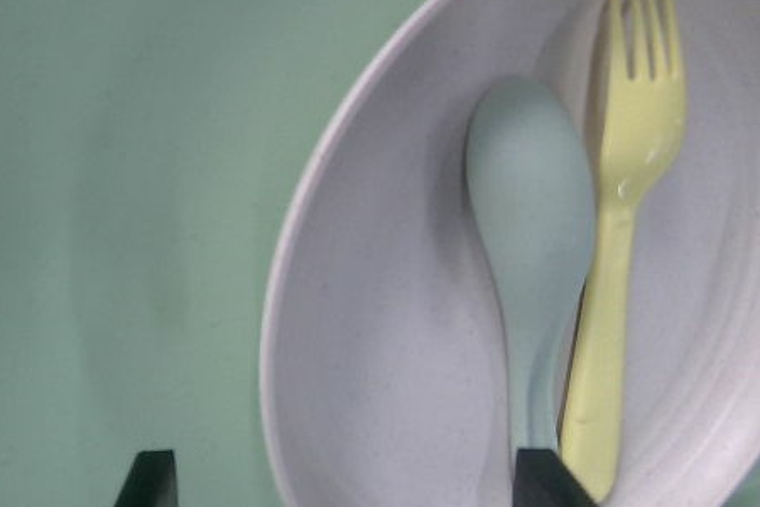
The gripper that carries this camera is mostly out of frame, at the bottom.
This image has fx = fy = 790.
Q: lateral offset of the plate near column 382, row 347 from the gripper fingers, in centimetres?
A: right: 1.3
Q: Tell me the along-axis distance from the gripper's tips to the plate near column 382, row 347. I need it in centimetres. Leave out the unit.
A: 6.6
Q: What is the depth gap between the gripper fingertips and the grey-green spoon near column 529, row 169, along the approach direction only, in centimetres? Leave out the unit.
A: 6.5
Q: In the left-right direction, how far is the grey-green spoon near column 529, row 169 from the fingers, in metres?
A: right: 0.051
